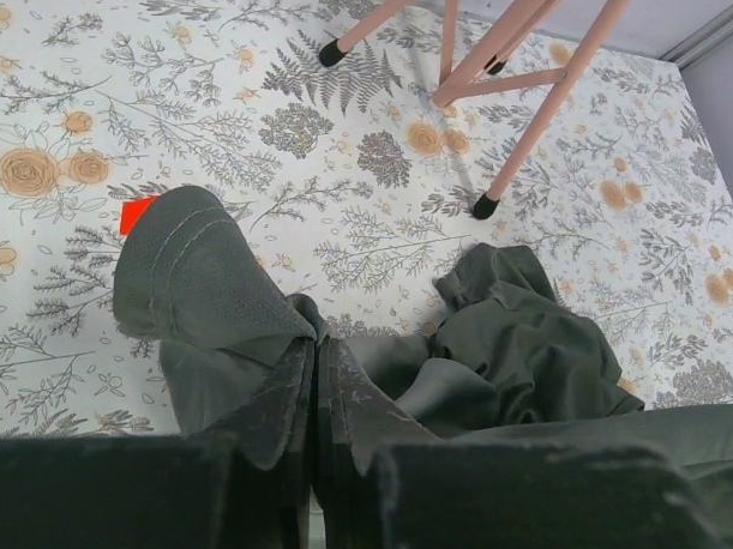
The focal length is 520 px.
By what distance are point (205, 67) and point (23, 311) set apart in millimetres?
257

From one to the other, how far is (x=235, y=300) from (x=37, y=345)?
0.797 feet

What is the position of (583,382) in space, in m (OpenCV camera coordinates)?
(0.192, 0.096, 0.468)

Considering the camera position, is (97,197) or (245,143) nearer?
(97,197)

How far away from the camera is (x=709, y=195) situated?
73.4cm

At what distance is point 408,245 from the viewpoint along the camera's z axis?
48.1 cm

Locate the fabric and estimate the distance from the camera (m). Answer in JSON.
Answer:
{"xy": [528, 339], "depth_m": 0.457}

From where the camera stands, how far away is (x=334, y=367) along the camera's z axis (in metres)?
0.112

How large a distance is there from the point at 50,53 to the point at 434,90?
0.347 m

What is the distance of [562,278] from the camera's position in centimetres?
55.4

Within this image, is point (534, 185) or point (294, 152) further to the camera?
point (534, 185)

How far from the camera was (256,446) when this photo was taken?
0.071 m

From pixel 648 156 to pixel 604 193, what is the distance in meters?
0.126

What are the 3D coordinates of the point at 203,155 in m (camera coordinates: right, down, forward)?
(-0.136, -0.099, 0.420)

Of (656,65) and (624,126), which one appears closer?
(624,126)

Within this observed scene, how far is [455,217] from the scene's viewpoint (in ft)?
1.699

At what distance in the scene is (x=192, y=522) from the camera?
0.029m

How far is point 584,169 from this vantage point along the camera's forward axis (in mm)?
634
